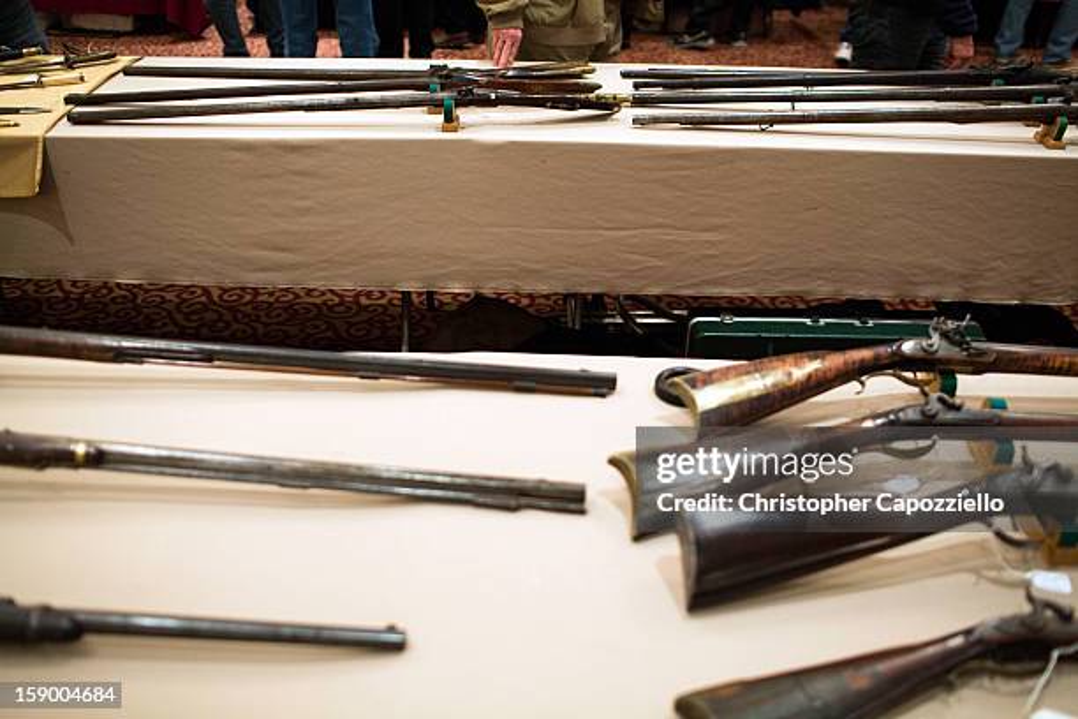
| the antique rifle @ (347,104) span | 1.20 meters. |
| the rifle butt @ (775,383) distance from the antique rifle @ (347,104) | 1.25 meters. |
